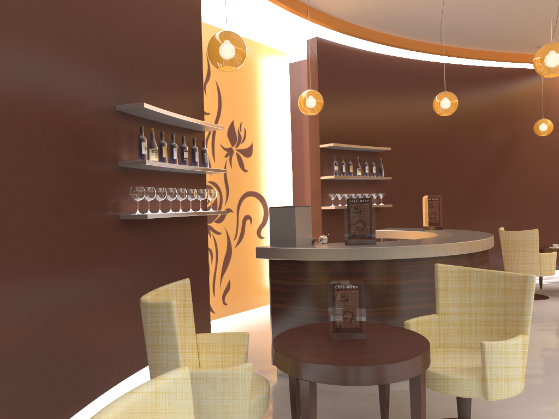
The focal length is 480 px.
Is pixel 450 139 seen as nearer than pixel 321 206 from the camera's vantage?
No

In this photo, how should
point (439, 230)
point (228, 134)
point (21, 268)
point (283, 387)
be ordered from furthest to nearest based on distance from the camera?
point (228, 134) → point (439, 230) → point (283, 387) → point (21, 268)

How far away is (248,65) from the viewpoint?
680cm

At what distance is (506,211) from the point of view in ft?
28.5

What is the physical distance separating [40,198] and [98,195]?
67 cm

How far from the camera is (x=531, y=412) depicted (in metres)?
3.27

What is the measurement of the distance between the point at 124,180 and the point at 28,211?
1167mm

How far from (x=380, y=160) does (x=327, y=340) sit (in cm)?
512

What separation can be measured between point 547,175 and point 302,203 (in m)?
4.66

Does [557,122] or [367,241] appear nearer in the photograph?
[367,241]

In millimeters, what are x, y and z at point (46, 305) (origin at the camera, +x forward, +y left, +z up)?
(2936, 1412, -581)

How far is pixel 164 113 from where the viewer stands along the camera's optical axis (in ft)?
13.3

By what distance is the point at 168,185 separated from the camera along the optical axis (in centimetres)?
453

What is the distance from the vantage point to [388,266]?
385 centimetres

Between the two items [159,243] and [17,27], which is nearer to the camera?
[17,27]

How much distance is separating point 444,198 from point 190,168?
529cm

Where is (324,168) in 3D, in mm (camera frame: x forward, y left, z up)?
(6868, -639, 577)

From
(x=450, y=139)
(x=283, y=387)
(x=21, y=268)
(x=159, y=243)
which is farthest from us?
(x=450, y=139)

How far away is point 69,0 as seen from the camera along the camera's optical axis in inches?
129

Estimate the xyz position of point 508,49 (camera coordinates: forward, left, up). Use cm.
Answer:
(831, -393, 274)

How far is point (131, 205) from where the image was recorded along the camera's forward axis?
4.00m

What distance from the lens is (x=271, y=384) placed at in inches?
154

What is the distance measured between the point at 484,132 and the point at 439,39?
195 centimetres
